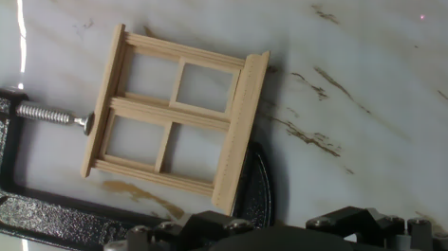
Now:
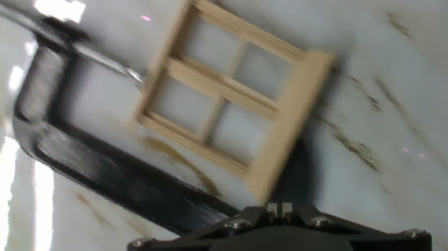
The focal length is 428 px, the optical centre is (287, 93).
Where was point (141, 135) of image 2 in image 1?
[100, 180]
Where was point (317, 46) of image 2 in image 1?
[255, 52]
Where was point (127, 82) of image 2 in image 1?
[75, 131]
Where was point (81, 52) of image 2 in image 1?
[24, 113]
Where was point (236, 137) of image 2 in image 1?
[196, 159]
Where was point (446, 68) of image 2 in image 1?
[378, 44]
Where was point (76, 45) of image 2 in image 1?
[18, 108]
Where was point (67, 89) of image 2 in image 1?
[18, 153]
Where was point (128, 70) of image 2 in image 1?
[74, 119]
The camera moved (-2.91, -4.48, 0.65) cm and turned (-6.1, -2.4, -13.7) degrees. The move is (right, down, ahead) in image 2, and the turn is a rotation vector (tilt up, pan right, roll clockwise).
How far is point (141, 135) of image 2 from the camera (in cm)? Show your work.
Same point in image 1: (100, 180)
Lens distortion: small
Corrected for the turn = (100, 180) rotated by (6.1, 2.4, 13.7) degrees = (113, 90)
Disparity in y = 90 - 135 = -45 px
Pixels from centre = 90 - 93 = -3 px
Depth = (focal length · move down - pixels from centre · move ahead) / disparity = (428 · (-4.48) - (-3) · 0.65) / (-45) = (-1917.44 - (-1.95)) / (-45) = -1915.49 / (-45) = 42.6 cm
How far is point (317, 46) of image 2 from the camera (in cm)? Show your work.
Same point in image 1: (255, 52)
Lens distortion: small
Corrected for the turn = (255, 52) rotated by (6.1, 2.4, 13.7) degrees = (289, 1)
Disparity in y = 1 - 46 = -45 px
Pixels from centre = 1 - 93 = -92 px
Depth = (focal length · move down - pixels from centre · move ahead) / disparity = (428 · (-4.48) - (-92) · 0.65) / (-45) = (-1917.44 - (-59.8)) / (-45) = -1857.64 / (-45) = 41.3 cm
